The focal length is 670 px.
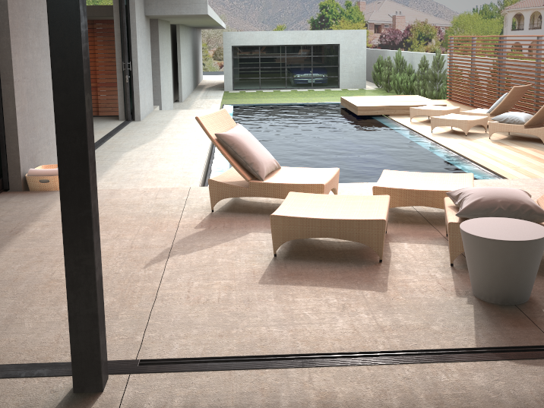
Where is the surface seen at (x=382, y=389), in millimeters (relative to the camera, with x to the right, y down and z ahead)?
(460, 768, 2874)

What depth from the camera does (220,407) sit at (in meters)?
2.75

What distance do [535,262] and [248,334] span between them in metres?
1.60

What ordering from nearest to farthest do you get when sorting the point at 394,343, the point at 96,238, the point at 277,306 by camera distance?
1. the point at 96,238
2. the point at 394,343
3. the point at 277,306

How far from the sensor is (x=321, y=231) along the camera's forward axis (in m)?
4.50

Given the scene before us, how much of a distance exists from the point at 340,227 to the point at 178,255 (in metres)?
1.13

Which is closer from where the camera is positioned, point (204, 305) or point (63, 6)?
point (63, 6)

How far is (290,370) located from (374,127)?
1063 centimetres

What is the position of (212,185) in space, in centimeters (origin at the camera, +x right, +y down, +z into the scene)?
(-51, -16, 574)

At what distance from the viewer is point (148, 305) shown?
12.6 ft

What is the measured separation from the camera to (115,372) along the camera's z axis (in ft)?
9.95

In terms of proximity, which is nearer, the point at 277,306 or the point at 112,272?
the point at 277,306

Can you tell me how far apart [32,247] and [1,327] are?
1.42 m

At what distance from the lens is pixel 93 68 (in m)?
18.8

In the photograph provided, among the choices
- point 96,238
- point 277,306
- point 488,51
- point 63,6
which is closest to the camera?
point 63,6

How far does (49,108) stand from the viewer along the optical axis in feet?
25.1

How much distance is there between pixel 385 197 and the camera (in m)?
5.01

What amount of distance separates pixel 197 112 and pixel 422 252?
1218 cm

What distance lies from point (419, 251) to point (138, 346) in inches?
86.1

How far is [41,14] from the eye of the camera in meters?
7.34

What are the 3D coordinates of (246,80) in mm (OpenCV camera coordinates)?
(-1215, -5917, 31711)

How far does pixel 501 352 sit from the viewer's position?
10.4ft

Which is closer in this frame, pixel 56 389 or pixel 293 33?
pixel 56 389
